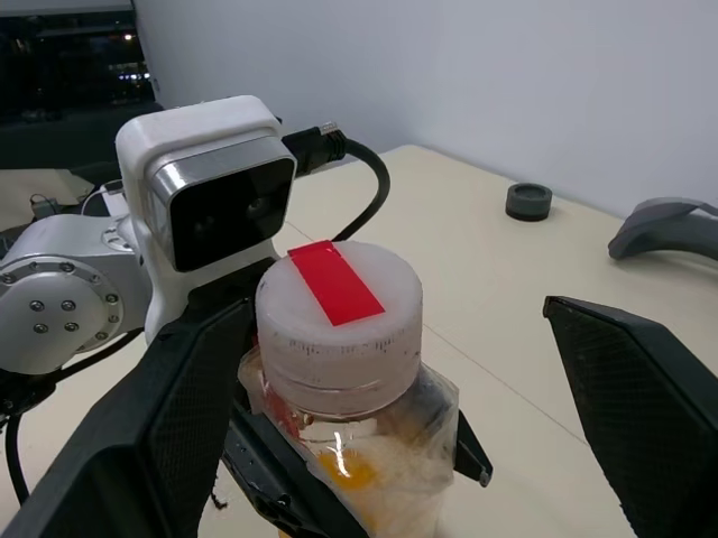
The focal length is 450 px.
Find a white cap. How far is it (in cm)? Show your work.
Pixel: (350, 369)
Endpoints: (259, 325), (421, 330)
Size in the image = sqrt((421 - 259)**2 + (330 - 325)**2) = 162 px
Real size ~ 3.7 cm
Depth = focal length * real size / size in the image = 450 * 3.7 / 162 = 10.3 cm
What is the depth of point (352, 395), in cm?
9.9
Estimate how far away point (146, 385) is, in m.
0.065
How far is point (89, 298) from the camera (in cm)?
19.5
